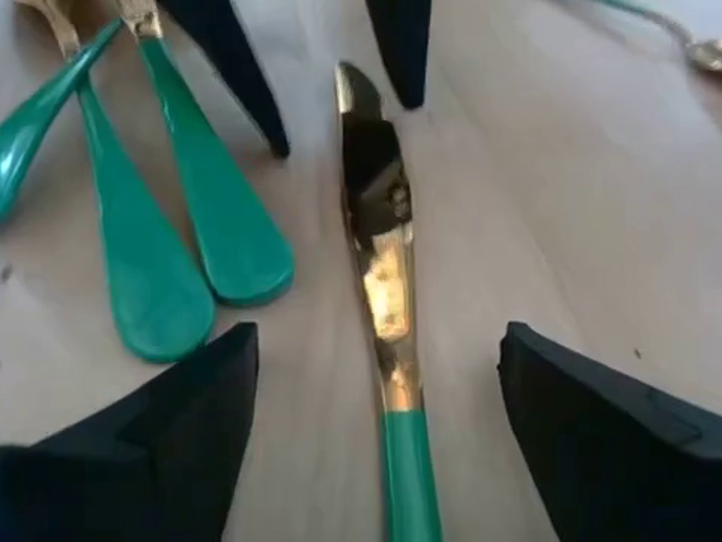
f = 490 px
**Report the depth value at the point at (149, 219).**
From the lens, the point at (149, 219) is about 4.8 inches away.

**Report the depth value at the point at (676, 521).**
From the lens, the point at (676, 521) is about 2.4 inches away.

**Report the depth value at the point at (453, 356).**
From the lens, the point at (453, 356) is about 4.5 inches away.

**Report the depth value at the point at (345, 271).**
From the lens, the point at (345, 271) is about 5.0 inches away.

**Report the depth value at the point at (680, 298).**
From the lens, the point at (680, 298) is about 5.0 inches away.

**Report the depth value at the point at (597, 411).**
From the lens, the point at (597, 411) is about 3.0 inches away.

